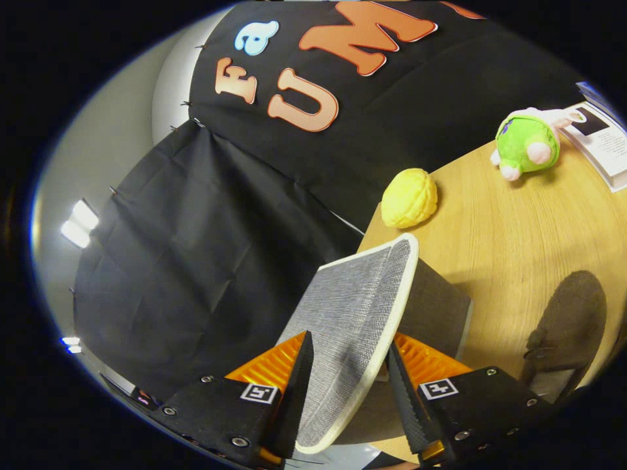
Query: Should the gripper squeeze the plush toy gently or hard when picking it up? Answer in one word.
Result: Gently
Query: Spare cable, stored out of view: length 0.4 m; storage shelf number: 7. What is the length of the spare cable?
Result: 0.4 m
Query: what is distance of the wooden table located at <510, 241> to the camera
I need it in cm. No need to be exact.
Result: about 21 cm
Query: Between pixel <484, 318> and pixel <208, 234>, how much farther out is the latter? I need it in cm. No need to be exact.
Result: about 78 cm
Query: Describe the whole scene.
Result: A gripper with two fingers is at a grey fabric-covered object with a pale rim, by a light wooden table. Other things, including a soft toy, rest on the tabletop. Behind it hangs dark cloth with large cut-out letters on it, and there are bright lights off to the left.
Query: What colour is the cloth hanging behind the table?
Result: Black
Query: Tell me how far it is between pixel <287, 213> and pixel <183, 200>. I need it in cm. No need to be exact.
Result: about 62 cm
